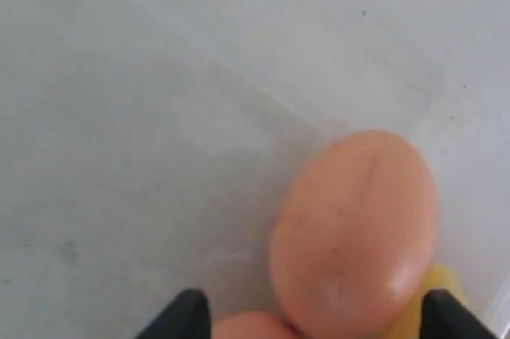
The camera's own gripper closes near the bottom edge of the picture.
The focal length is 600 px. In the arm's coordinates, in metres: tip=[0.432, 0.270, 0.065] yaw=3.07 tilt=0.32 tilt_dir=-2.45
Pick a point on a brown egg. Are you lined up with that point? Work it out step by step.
Brown egg: pixel (354, 235)
Spot straight below the gripper: (292, 285)
Error right in the image ≈ 0.014 m
Error up in the image ≈ 0.014 m
Image right, in the arm's axes = (cos(yaw), sin(yaw)) = (cos(3.07), sin(3.07)) = (-0.997, 0.072)
Image up, in the arm's axes = (-sin(yaw), cos(yaw)) = (-0.072, -0.997)
Move = error right · image right + error up · image up = 0.014 · (-0.997, 0.072) + 0.014 · (-0.072, -0.997) = (-0.015, -0.013) m
New position = tip + move = (0.432, 0.270) + (-0.015, -0.013) = (0.417, 0.257) m
Length of the move = √((-0.015)² + (-0.013)²) = 0.01985 m
Lined up (within 0.02 m)? 0.01985 < 0.02, so yes
